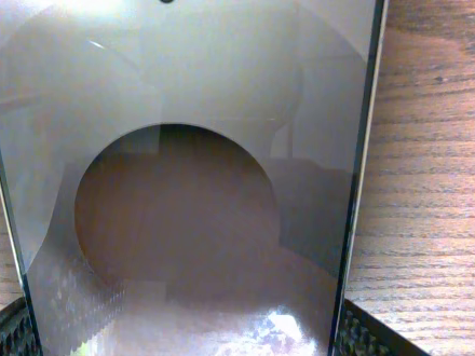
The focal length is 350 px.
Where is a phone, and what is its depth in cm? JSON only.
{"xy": [178, 109], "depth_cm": 6.9}
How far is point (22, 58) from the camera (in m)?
0.067
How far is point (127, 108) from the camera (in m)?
0.070
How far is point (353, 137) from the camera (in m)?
0.071
